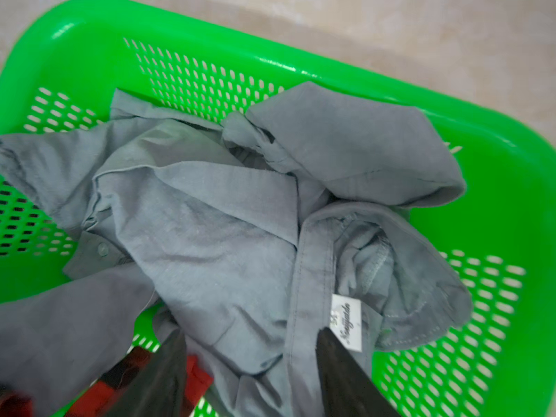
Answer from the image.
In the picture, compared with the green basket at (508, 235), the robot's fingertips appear lower.
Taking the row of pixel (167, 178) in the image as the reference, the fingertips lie below it.
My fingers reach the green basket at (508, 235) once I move 16.3 centimeters right, 0.9 centimeters up and 6.0 centimeters forward.
